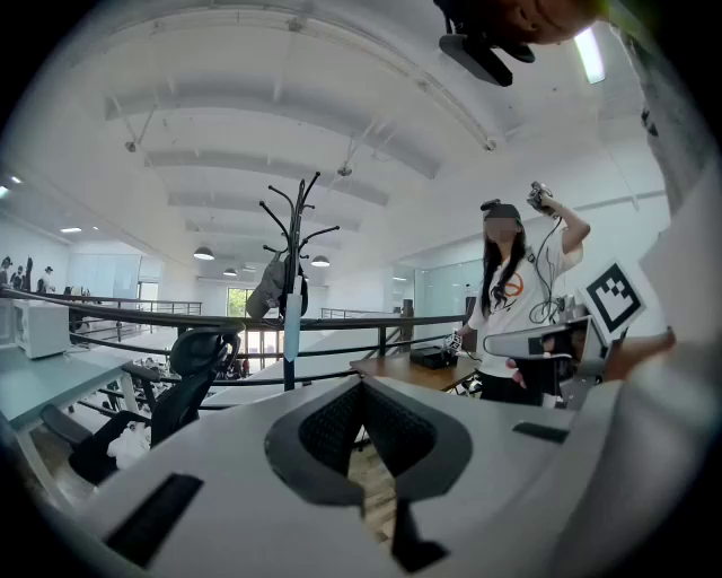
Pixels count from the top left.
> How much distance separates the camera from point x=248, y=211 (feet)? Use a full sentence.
From the lens, point x=248, y=211 is about 12 feet away.
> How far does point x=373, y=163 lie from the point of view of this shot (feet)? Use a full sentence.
In this image, the depth of point x=373, y=163 is roughly 9 feet.
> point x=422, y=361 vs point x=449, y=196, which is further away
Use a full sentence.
Of point x=422, y=361 and point x=449, y=196, the one farther from the camera is point x=449, y=196.
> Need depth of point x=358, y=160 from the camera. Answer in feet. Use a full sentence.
The depth at point x=358, y=160 is 9 feet.
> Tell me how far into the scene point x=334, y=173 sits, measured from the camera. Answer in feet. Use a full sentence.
Point x=334, y=173 appears at a camera distance of 10 feet.
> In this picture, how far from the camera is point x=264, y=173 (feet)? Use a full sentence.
The z-distance from the camera to point x=264, y=173 is 9 feet.
